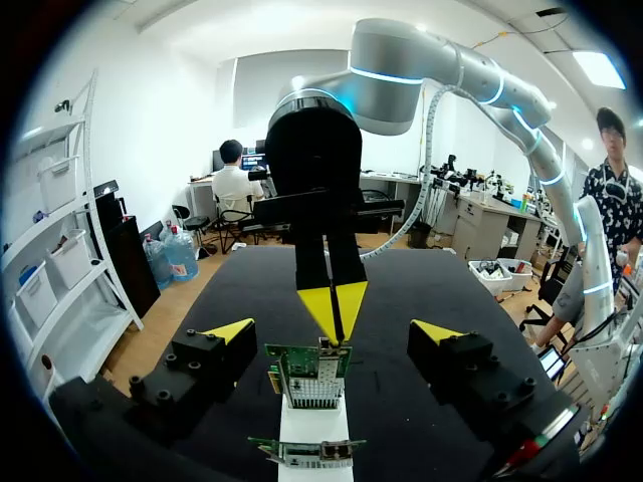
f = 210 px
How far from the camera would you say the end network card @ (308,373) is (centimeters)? 15.6 cm.
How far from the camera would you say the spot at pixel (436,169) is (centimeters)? 209.1 cm.
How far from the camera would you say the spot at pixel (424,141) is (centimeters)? 250.3 cm.
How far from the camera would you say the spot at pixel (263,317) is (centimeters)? 35.7 cm.
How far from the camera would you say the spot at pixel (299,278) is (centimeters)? 13.6 cm.
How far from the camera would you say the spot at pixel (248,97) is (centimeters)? 229.4 cm.
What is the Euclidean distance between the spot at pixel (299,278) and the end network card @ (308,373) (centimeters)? 8.9 cm.
